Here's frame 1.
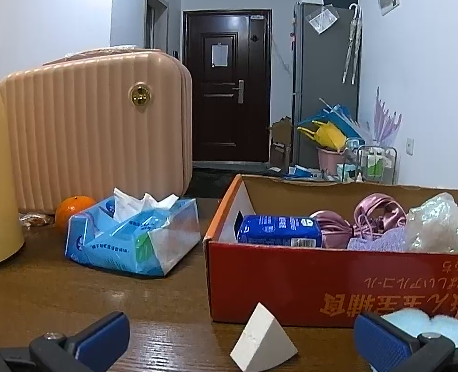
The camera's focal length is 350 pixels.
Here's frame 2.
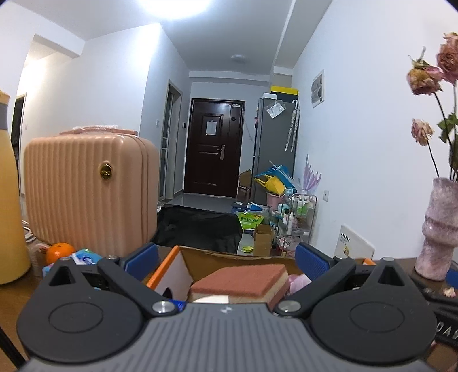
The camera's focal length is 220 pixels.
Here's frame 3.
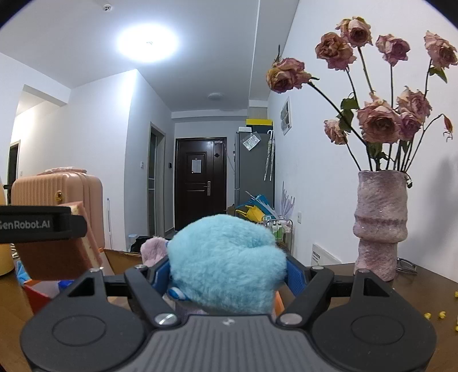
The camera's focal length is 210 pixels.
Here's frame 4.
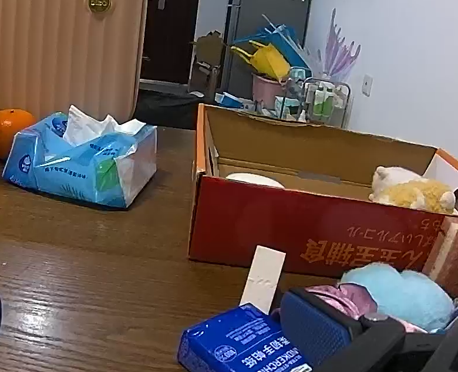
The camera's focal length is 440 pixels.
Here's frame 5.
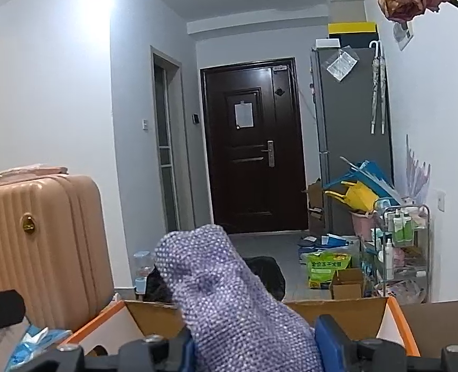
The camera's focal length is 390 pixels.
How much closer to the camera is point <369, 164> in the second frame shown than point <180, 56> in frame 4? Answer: 3520 mm.
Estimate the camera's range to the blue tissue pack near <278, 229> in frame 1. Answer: 305 mm.
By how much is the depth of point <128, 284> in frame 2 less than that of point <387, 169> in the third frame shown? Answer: 264 mm.
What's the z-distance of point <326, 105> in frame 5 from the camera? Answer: 2842 mm.
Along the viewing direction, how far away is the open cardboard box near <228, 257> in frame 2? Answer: 314 mm.
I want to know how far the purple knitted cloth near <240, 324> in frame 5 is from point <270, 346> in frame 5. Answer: 11 mm.
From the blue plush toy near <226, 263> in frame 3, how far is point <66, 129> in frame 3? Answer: 3655 mm.
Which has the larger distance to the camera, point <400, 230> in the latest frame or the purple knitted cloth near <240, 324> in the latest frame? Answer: Point <400, 230> in the latest frame.
